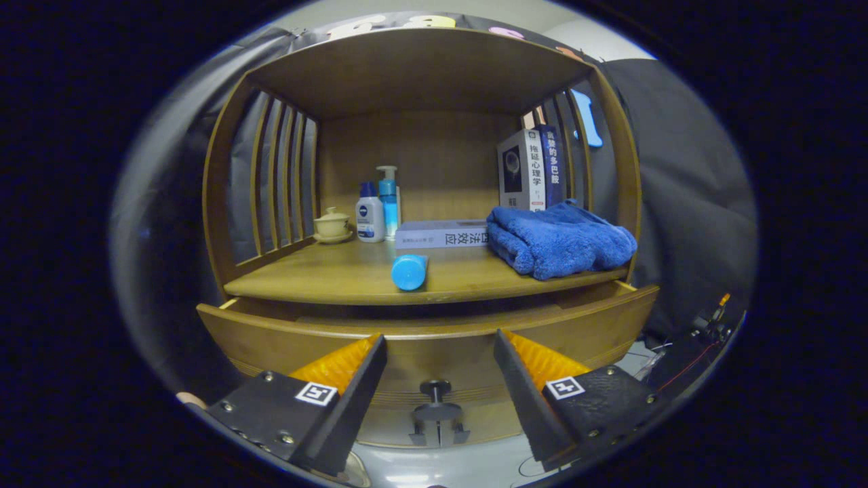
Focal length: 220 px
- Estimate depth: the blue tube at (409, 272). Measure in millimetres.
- The camera is 199 millimetres from the blue tube at (409, 272).
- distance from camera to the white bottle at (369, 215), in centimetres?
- About 42.8 centimetres from the camera.
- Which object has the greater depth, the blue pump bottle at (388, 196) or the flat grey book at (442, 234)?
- I'd go with the blue pump bottle.
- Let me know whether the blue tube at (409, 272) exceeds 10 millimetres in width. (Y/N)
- Y
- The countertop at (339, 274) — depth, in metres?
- I'd estimate 0.253 metres.
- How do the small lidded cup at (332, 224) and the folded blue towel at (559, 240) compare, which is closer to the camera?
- Should be the folded blue towel.
